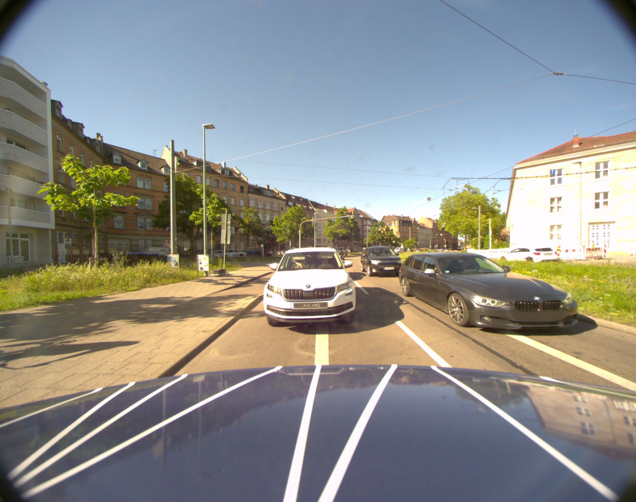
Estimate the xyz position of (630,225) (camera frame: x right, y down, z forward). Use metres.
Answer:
(34.52, -3.10, 24.74)

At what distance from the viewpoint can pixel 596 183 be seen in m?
26.2

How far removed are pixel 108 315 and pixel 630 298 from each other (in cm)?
1250

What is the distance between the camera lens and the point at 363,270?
14757 mm

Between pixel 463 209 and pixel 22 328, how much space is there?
76.3 m

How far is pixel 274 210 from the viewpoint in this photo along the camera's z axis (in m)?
63.0

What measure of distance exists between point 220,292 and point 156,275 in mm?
3997

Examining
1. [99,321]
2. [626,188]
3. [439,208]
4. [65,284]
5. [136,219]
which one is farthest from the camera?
[439,208]

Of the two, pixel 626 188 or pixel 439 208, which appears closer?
pixel 626 188

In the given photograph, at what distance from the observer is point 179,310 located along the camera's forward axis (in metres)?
6.09

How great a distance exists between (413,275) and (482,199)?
6350cm

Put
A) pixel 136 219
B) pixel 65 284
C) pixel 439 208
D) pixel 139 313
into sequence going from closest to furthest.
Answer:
1. pixel 139 313
2. pixel 65 284
3. pixel 136 219
4. pixel 439 208

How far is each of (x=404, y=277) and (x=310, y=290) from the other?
4.22 m

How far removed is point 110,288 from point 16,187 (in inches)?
933

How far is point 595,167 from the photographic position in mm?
27386

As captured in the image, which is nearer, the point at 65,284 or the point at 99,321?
the point at 99,321

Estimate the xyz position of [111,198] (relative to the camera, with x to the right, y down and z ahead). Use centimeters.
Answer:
(-976, -259, 1047)

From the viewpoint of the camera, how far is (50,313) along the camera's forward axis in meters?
5.56

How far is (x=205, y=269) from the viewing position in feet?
40.5

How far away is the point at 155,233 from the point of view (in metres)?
40.8

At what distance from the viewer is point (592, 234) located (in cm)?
2669

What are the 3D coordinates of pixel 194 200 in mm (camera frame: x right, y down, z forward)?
(-16512, -6954, 29488)

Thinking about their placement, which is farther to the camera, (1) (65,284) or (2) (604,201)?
(2) (604,201)
